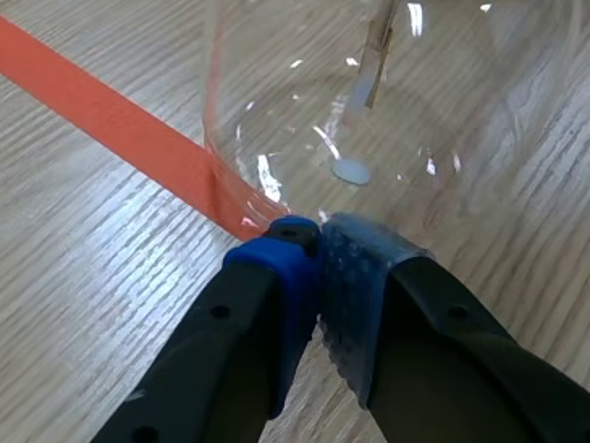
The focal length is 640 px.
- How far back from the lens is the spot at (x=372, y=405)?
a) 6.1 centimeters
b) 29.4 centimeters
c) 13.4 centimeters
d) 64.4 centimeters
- c)
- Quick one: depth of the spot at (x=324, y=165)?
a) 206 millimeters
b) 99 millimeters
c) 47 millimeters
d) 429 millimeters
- a)
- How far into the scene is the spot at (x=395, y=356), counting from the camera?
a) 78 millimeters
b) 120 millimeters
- b)
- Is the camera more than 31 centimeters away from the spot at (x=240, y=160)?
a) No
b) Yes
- a)
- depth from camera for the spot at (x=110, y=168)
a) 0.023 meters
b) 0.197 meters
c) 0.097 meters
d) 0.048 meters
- b)
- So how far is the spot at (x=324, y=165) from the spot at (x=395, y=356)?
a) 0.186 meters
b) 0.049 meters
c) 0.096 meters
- c)
